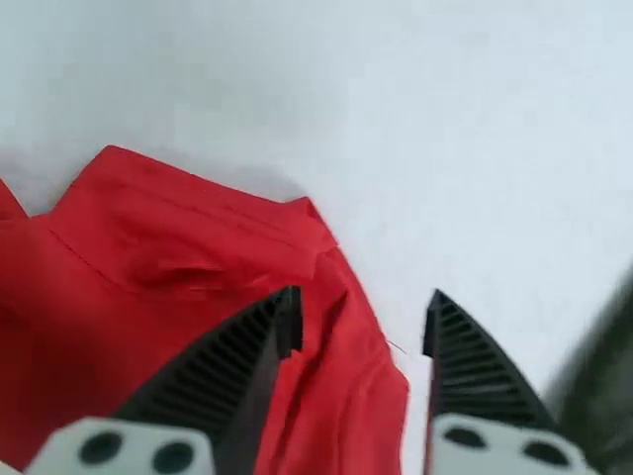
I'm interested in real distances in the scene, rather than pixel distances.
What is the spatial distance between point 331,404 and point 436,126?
0.143m

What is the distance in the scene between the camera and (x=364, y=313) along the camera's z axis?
0.706 feet

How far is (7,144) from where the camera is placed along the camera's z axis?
0.697 feet

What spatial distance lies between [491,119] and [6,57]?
23.4 centimetres

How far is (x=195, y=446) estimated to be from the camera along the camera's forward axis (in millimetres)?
72

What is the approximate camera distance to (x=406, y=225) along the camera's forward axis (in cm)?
21.7

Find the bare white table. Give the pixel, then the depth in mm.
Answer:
(445,118), 216 mm

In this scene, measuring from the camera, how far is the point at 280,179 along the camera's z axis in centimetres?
21.5

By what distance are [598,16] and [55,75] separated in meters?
0.263

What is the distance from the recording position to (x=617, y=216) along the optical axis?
0.218 meters

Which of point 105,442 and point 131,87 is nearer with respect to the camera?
point 105,442

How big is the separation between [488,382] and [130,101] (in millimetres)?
200

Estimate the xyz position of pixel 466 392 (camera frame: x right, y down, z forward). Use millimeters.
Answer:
(27, 30, 88)

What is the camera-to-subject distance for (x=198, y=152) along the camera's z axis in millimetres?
214

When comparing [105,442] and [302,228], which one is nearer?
[105,442]

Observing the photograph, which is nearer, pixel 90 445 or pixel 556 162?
pixel 90 445

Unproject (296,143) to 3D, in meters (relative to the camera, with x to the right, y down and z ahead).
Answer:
(-0.015, -0.045, 0.215)

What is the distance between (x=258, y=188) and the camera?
0.706 ft
